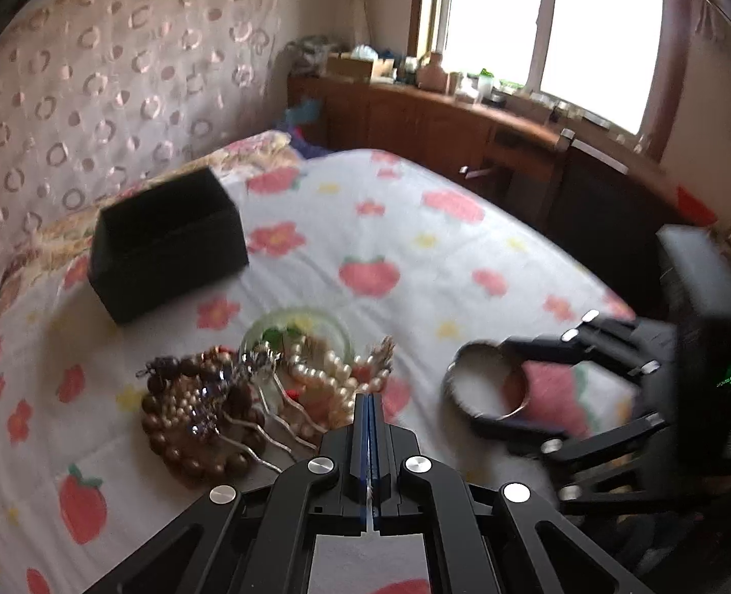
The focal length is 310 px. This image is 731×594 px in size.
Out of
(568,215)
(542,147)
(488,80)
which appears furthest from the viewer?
(488,80)

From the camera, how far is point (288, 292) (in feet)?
0.768

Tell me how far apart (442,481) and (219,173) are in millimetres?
1246

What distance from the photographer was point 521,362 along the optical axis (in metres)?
0.195

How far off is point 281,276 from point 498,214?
0.879 feet

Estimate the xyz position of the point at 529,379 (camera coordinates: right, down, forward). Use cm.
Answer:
(11.0, 5.3, 18.4)

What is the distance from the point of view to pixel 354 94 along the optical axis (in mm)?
1496

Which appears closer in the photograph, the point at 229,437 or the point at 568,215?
the point at 229,437

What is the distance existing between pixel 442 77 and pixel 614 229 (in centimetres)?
126.6

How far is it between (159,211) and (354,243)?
209 mm

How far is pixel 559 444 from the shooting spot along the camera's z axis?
4.63 inches

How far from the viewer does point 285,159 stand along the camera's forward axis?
42.68 inches

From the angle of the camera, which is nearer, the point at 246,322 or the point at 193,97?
the point at 246,322

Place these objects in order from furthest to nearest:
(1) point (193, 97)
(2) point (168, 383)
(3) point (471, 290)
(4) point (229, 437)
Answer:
(1) point (193, 97) → (3) point (471, 290) → (2) point (168, 383) → (4) point (229, 437)

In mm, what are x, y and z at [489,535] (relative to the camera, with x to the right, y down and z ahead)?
(31, 59, 57)

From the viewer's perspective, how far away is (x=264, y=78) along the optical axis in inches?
65.21

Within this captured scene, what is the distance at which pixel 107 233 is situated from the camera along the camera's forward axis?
0.228m

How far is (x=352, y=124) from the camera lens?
161.5 cm

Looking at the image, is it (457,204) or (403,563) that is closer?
(403,563)

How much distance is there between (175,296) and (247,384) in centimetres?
11.7

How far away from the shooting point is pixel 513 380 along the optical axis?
0.190m

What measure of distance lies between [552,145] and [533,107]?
438 millimetres

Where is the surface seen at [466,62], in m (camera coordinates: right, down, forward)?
(0.587, -1.412, 1.407)
